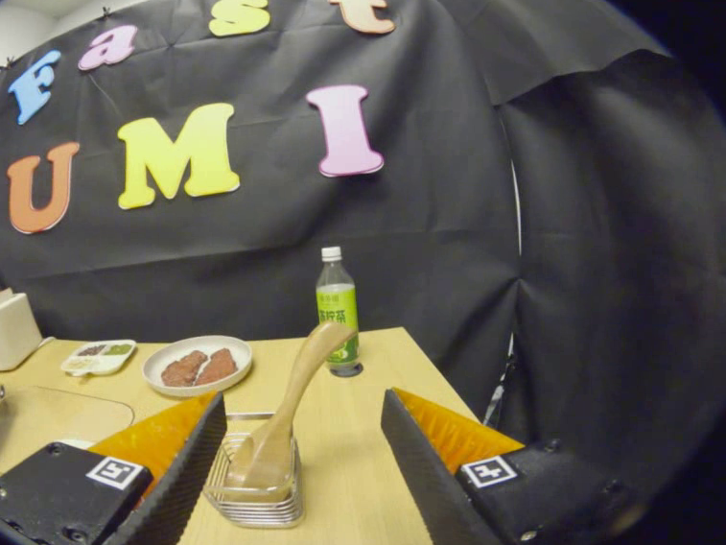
Given the spot at pixel (324, 139) and the spot at pixel (319, 417), return the one closer to the camera. Reply in plain English. Should be the spot at pixel (319, 417).
Give the depth of the spot at pixel (460, 236) relative to the camera. Reply in plain English. Looks like 0.812 meters.
distance from the spot at pixel (460, 236) to the spot at pixel (319, 417)? Reply in plain English. approx 0.645 meters
Tell me the distance from the viewpoint to the spot at pixel (447, 130). Reply in plain English. It's about 0.758 meters away.
Give the 3D distance separating the spot at pixel (398, 178) and the spot at pixel (222, 201). Reply in plain English. I get 0.469 meters.
If I drew a straight line from the spot at pixel (72, 150) to the spot at pixel (447, 130), how long would it be? Reply in plain English. It comes to 1.098 meters.
The spot at pixel (222, 201) — depth? Reply in plain English. The depth is 0.711 meters.
Given 1.4 meters, is the spot at pixel (398, 178) nearer the camera than that? (yes/no) yes
